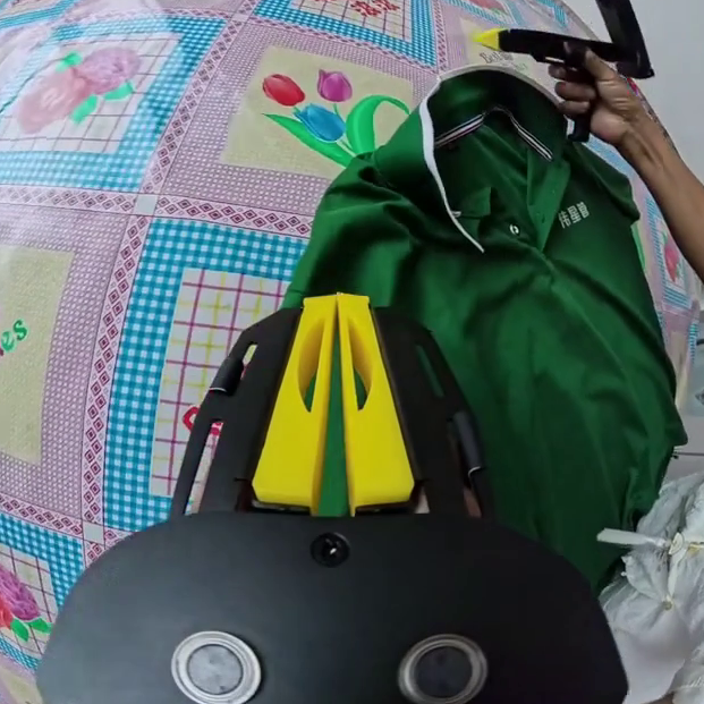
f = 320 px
Compare the spot at pixel <482, 549> with the spot at pixel <203, 310>: which one is closer to the camera? -> spot at pixel <482, 549>
Given the spot at pixel <425, 553> and the spot at pixel <253, 183>, return the one closer to the camera. -> spot at pixel <425, 553>
The spot at pixel <303, 26>: how much farther than the spot at pixel <401, 476> in millimetres? Number only. -> 200
distance camera the spot at pixel <454, 160>
(Unit: millimetres) Number only. -> 302
How far is the spot at pixel <303, 26> located from the spot at pixel <401, 476> in millimetres? Number only. -> 495
